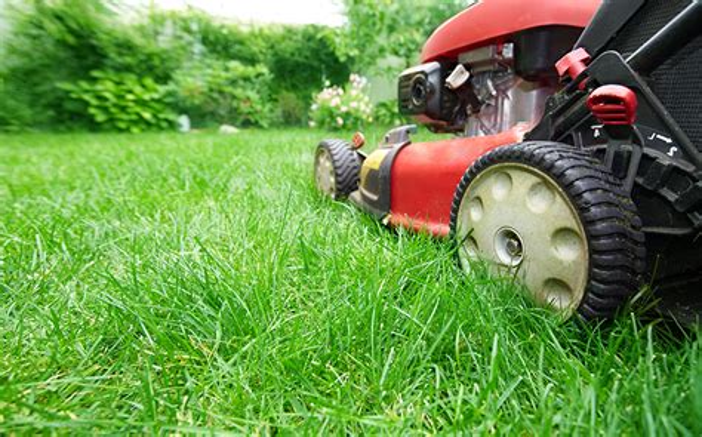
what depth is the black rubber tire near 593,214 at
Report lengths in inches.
~25.0 in.
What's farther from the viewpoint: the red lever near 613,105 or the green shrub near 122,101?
The green shrub.
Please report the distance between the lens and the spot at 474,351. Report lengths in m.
~0.665 m.
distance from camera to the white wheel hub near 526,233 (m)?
~0.724 m.
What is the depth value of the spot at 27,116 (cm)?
~425.5 cm.
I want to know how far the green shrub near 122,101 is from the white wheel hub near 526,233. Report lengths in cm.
~446.3 cm.
